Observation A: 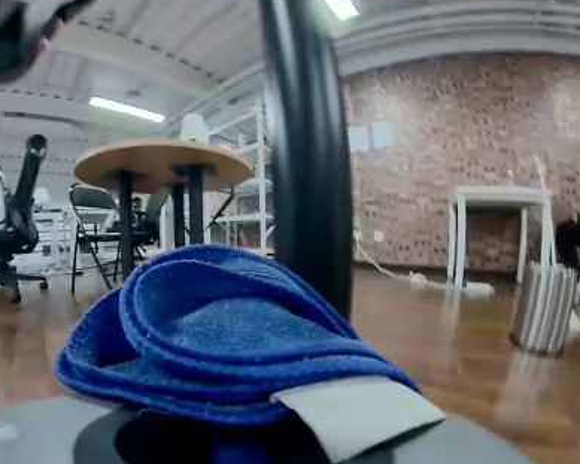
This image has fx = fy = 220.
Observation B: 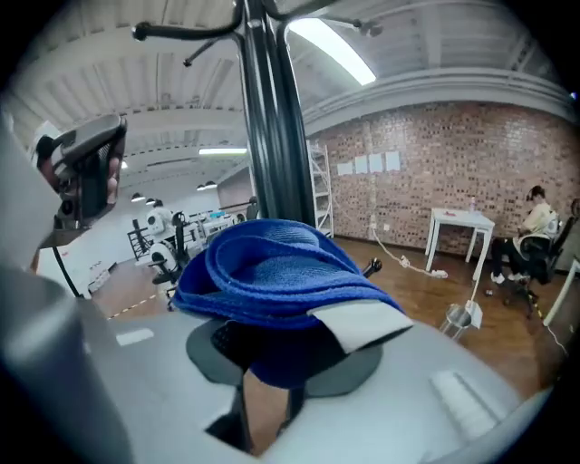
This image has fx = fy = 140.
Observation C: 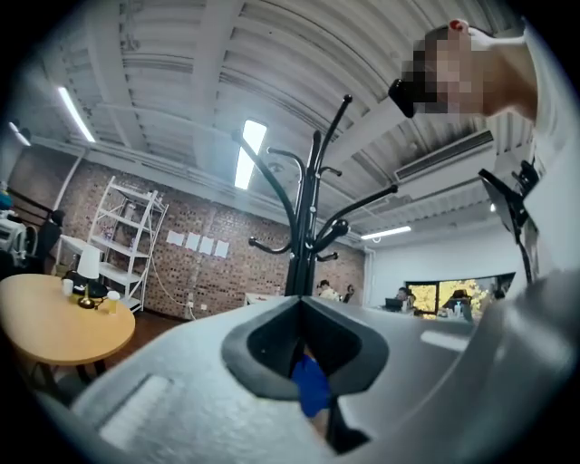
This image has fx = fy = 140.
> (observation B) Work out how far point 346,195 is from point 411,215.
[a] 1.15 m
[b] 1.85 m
[a] 1.15 m
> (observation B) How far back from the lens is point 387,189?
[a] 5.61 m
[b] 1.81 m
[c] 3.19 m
[b] 1.81 m
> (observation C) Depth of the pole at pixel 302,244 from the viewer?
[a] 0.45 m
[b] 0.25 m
[b] 0.25 m
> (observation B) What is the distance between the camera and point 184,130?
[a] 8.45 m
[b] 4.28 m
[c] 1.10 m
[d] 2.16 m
[d] 2.16 m
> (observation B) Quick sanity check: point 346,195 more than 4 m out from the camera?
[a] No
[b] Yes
[a] No
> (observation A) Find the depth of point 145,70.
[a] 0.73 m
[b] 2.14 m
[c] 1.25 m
[b] 2.14 m
